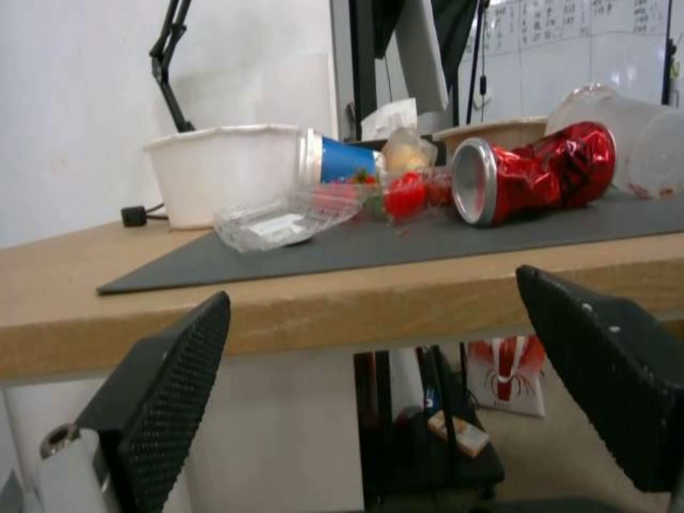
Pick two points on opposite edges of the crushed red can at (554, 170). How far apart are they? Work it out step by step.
True size: about 13.2 cm
Edges: (451, 185), (615, 162)
Size in pixels = sqrt((615 - 451)^2 + (185 - 162)^2) = 166 px
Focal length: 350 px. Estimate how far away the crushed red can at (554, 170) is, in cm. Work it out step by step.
Distance from the camera = focal length * true size / size in pixels = 350 * 13.2 / 166 = 27.8 cm
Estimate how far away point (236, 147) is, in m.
0.441
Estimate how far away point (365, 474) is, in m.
1.089
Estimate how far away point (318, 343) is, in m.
0.187
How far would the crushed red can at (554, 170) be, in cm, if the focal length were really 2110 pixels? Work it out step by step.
Distance from the camera = focal length * true size / size in pixels = 2110 * 13.2 / 166 = 167.8 cm
